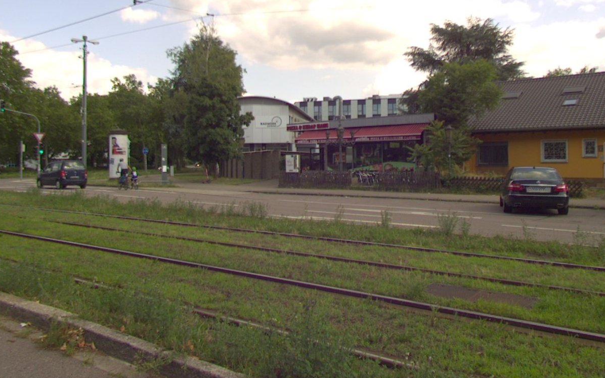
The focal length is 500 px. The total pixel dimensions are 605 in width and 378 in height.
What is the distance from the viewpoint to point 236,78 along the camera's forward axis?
4085cm

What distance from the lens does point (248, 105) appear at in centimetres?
6431

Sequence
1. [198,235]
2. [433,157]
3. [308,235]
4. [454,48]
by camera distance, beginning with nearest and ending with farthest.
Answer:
[308,235], [198,235], [433,157], [454,48]

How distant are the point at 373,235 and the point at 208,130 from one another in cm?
2983

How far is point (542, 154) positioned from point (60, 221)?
25.4 meters

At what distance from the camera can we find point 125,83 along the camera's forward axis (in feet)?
210

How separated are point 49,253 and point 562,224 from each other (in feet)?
37.8

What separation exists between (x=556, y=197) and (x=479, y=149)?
1727 centimetres

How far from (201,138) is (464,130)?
19.4 meters

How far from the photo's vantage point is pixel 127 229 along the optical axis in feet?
39.9

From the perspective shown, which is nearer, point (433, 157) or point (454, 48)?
point (433, 157)

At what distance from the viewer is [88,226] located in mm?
12746

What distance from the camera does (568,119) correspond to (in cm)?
2765

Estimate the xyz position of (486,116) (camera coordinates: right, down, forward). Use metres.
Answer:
(11.82, -4.51, 31.75)

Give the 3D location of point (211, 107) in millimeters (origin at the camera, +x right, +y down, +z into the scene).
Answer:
(-6704, -5912, 37159)

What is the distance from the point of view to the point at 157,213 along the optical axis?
47.8ft

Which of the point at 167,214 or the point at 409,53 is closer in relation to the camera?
the point at 167,214

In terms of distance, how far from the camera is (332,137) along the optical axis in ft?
106

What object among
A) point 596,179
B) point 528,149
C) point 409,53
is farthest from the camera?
point 409,53

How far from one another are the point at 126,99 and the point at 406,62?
35.4 m

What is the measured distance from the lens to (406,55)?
6036cm

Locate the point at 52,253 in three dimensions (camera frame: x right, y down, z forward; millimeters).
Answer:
(-4221, 1046, 8822)

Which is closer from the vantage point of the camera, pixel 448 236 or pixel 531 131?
pixel 448 236
